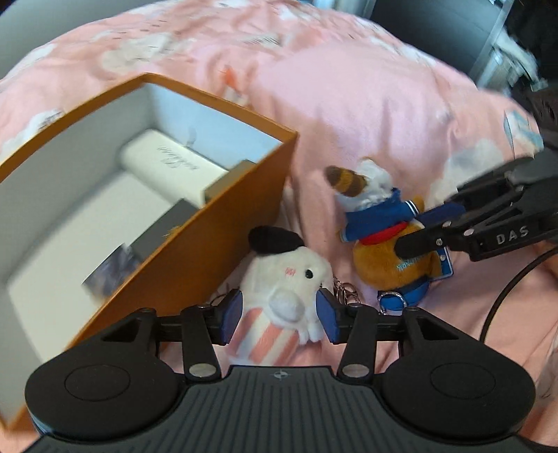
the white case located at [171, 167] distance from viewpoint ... 26.4 cm
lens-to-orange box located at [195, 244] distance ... 14.6 cm
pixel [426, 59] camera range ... 35.3 cm
